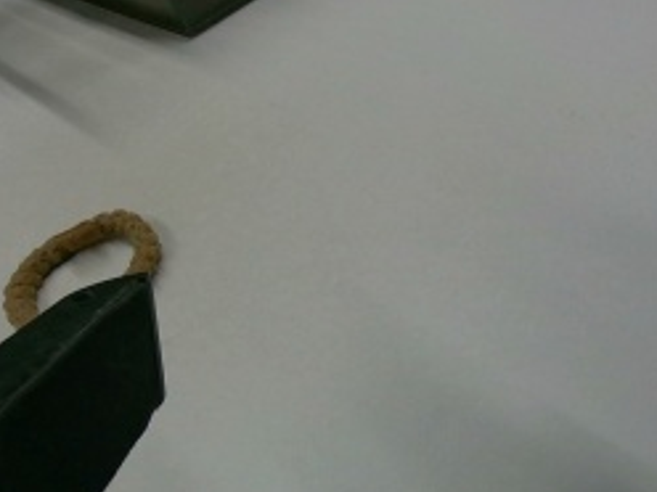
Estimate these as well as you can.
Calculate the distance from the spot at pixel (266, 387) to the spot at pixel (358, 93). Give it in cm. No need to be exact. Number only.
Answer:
14
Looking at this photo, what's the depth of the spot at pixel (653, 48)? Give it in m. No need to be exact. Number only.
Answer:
0.22
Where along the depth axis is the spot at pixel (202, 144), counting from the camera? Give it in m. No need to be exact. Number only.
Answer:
0.26
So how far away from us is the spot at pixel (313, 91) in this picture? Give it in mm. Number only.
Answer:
266
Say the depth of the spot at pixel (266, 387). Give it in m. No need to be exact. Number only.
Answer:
0.16
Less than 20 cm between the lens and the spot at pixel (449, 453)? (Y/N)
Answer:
Y
